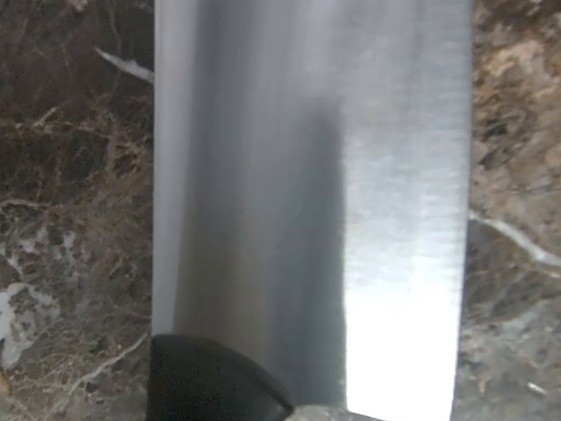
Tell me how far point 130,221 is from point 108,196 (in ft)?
0.038

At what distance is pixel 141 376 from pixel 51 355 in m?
0.034

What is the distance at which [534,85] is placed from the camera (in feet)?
0.501

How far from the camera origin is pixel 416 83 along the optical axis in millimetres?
117

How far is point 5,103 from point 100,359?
3.61 inches

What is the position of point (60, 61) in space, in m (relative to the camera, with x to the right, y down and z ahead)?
(-0.076, -0.049, 0.139)

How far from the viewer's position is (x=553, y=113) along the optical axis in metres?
0.153

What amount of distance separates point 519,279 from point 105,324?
0.436 feet

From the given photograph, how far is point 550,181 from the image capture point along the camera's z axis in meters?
0.152

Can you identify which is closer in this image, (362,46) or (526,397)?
(362,46)

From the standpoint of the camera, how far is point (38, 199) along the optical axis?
5.34 inches

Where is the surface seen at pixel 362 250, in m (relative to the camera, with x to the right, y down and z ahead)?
(0.019, 0.010, 0.114)

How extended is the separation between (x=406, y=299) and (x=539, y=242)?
5.8 cm

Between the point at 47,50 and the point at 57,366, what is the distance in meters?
0.105

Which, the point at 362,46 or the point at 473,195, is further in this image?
the point at 473,195

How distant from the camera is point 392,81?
0.116 m

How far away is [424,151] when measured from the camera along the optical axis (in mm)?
117

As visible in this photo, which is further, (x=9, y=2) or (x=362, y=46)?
(x=9, y=2)

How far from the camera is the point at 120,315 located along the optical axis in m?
0.137

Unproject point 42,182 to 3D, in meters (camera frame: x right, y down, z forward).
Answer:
(-0.084, -0.010, 0.136)

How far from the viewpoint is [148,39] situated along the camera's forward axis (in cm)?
14.2
